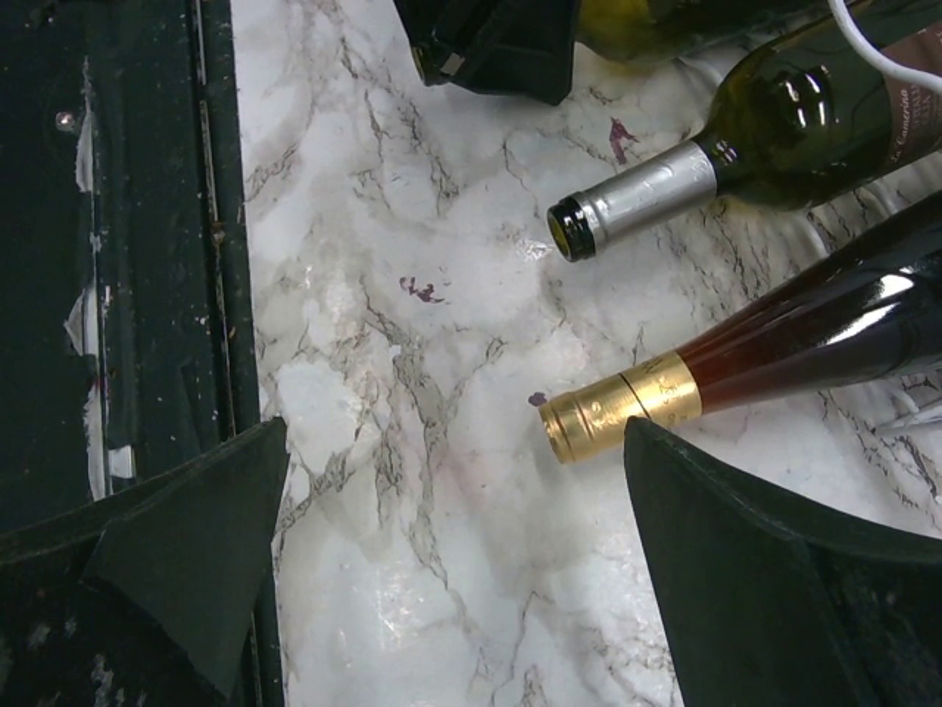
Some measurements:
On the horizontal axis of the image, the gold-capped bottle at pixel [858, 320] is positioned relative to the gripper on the right.
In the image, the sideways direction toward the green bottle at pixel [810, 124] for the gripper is right.
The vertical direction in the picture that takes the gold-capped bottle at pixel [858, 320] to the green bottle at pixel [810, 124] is up.
